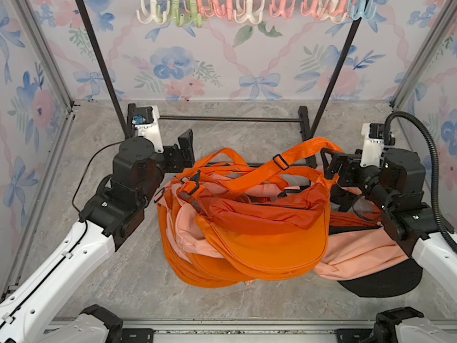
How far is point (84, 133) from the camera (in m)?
1.153
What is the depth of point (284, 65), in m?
1.158
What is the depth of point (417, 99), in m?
1.174
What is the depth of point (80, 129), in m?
1.168
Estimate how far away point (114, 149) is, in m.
1.108
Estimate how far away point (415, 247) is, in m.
0.558
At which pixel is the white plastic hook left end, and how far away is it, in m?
(157, 13), 0.735 m
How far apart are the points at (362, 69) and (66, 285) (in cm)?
108.2
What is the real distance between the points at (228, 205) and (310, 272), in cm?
21.1
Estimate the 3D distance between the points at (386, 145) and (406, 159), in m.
0.072
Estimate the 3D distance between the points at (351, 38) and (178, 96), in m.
0.645
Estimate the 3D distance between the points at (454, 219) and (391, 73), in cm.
50.1
